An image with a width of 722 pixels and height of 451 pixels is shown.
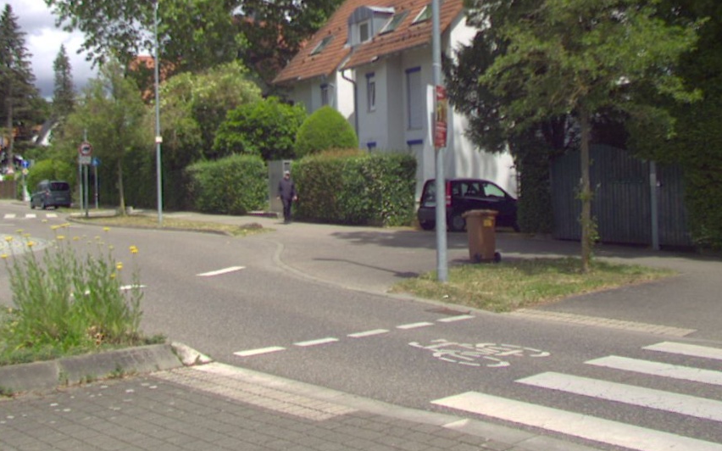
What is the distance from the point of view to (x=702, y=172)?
1591 centimetres

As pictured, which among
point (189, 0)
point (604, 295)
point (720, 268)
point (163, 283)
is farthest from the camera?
point (189, 0)

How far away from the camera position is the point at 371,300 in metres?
10.8

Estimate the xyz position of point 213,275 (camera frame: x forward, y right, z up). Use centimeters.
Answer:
(1372, -242, -79)

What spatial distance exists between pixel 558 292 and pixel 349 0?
32.9 meters

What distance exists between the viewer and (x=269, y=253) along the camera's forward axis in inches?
730

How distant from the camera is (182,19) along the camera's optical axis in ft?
154

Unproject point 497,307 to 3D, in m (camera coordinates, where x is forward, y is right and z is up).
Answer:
(10.08, 1.56, -0.91)

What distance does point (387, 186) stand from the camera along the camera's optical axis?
82.5ft

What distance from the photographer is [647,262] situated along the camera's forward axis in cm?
1499

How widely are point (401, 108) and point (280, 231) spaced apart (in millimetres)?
9508

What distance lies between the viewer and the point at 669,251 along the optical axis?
56.2ft

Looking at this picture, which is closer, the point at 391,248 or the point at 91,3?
the point at 391,248

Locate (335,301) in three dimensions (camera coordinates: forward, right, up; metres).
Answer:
(10.61, -0.34, -0.91)

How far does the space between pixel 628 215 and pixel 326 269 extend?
277 inches

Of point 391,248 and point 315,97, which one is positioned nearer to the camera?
point 391,248

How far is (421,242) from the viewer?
2042 cm

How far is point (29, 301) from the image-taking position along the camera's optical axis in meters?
10.1

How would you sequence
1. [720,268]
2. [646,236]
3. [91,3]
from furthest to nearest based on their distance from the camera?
[91,3] > [646,236] > [720,268]

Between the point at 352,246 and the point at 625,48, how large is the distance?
29.5 feet

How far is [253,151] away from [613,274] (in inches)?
928

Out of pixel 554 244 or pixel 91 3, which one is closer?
pixel 554 244

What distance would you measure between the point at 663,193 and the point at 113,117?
2291 centimetres
